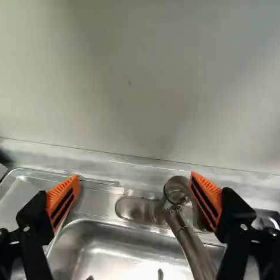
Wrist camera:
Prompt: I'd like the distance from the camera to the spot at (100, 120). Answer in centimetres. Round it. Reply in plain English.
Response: About 29 centimeters.

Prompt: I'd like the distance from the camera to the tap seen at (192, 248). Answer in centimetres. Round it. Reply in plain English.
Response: About 18 centimeters.

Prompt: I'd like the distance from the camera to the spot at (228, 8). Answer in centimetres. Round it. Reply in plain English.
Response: About 14 centimeters.

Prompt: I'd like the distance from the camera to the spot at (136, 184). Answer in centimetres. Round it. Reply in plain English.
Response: About 42 centimeters.

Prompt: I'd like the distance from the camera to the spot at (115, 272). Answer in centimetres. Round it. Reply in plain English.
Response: About 44 centimeters.

